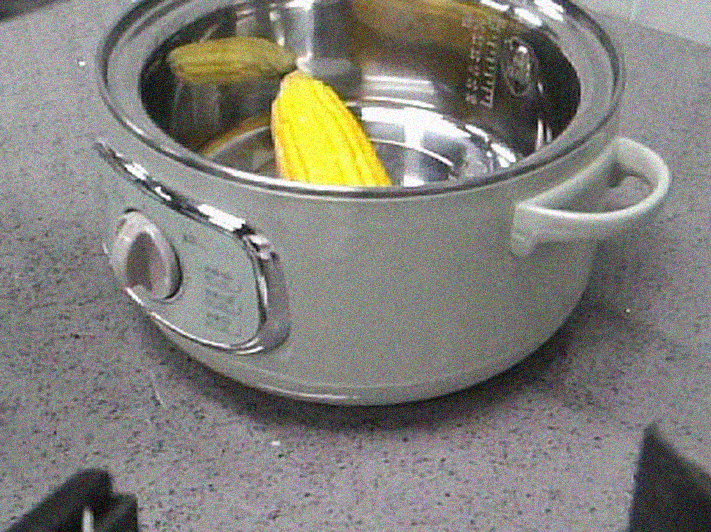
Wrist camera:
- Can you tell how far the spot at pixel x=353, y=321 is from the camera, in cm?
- approximately 35 centimeters
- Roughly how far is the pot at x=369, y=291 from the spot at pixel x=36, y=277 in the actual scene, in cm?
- approximately 23 centimeters
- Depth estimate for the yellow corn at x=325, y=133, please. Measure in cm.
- approximately 43 centimeters
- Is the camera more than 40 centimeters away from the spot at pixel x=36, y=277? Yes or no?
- yes
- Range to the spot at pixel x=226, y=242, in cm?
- approximately 33 centimeters
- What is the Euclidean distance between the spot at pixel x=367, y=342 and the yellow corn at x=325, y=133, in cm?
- approximately 12 centimeters
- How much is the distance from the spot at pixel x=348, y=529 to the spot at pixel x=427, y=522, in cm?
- approximately 3 centimeters
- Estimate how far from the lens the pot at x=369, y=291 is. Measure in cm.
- approximately 34 centimeters
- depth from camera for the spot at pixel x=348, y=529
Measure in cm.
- approximately 36 centimeters
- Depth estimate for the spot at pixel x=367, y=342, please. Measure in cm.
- approximately 36 centimeters
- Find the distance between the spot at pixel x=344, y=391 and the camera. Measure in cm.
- approximately 37 centimeters
